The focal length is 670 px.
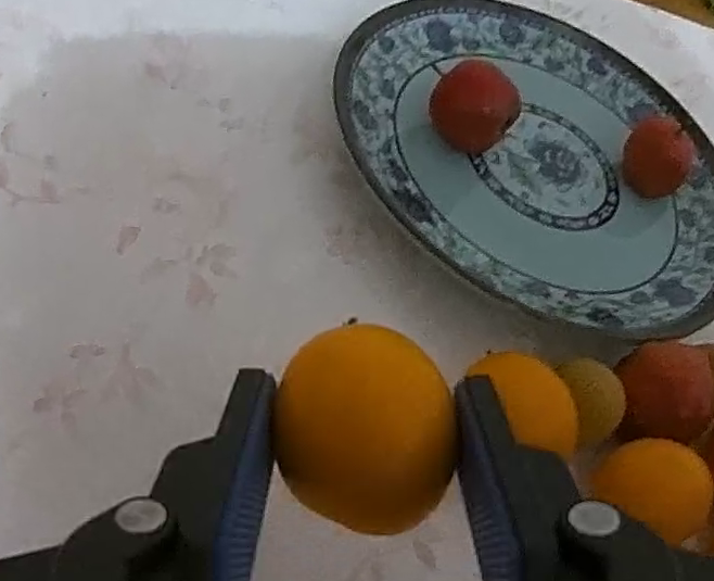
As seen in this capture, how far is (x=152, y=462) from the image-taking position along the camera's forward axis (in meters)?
0.153

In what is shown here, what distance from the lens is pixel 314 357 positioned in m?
0.112

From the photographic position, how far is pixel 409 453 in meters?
0.107

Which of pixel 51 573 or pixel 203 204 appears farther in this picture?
pixel 203 204

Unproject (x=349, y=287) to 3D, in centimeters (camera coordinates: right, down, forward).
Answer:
(-0.2, -0.1, 19.7)

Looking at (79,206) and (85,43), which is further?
(85,43)

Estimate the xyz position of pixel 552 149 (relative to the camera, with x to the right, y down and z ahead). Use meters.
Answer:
(0.078, -0.055, 0.253)

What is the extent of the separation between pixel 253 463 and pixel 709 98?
34.2cm

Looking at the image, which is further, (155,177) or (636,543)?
(155,177)

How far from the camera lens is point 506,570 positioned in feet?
0.267

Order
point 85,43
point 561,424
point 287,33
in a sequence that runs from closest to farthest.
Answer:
point 561,424 < point 85,43 < point 287,33

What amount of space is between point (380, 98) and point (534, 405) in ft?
0.429

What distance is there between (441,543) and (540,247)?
10.8 cm

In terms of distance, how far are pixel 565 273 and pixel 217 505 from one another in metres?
0.163

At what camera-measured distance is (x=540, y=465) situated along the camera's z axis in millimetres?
93

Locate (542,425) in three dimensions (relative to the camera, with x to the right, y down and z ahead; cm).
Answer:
(4.5, 3.4, 15.7)

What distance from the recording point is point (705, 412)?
0.175 m

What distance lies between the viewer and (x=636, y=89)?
0.282 m

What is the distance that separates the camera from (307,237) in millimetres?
203

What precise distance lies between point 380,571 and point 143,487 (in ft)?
0.197

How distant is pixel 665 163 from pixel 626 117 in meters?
0.052

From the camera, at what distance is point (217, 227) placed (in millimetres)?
196

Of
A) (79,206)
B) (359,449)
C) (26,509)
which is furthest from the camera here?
(79,206)
